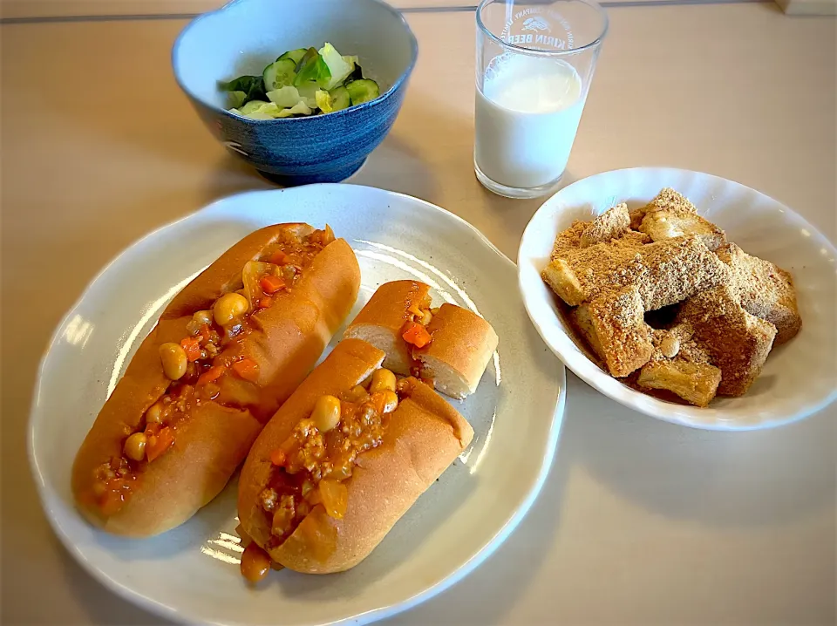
How wide is the white milk located at 527,120 from the gripper's point of view?
Answer:
0.046 metres.
Compute the real length of the bowl foot.
Answer:
0.052 metres.
Tell me how wide the hot dog bun located at 215,420 is.
Answer:
0.056 metres.
In the real world, how wide is the fried bread cube located at 636,268?
Answer:
0.028 metres.
